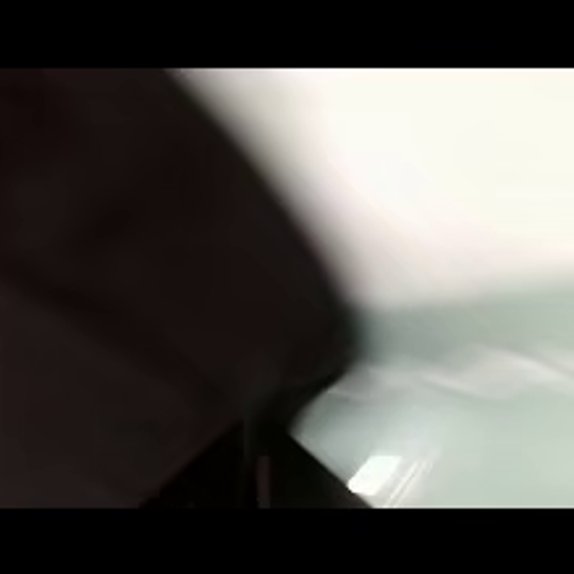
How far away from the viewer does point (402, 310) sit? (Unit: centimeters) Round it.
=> The camera is 15 centimeters from point (402, 310).
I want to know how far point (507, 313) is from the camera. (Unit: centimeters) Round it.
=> Somewhere near 14 centimeters.
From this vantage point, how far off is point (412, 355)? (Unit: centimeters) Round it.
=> Its depth is about 16 centimeters.
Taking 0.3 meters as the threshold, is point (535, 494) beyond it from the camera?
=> no
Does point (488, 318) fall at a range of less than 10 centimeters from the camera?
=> no
